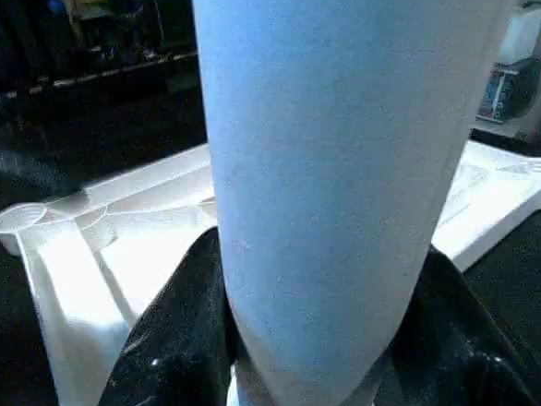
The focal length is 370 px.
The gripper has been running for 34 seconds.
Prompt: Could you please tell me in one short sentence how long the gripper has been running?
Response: The gripper has been running for 34 seconds.

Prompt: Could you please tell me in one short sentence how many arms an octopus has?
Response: An octopus has eight arms.

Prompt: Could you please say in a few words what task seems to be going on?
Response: Gripping and handling a pale part

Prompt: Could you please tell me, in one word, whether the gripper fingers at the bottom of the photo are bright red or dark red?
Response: Black

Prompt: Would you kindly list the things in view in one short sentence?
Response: There is a pale bluish tapered column, two black gripper fingers, a white frame-like object and a dark surface.

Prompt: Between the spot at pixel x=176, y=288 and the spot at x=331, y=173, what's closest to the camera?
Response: the spot at x=331, y=173

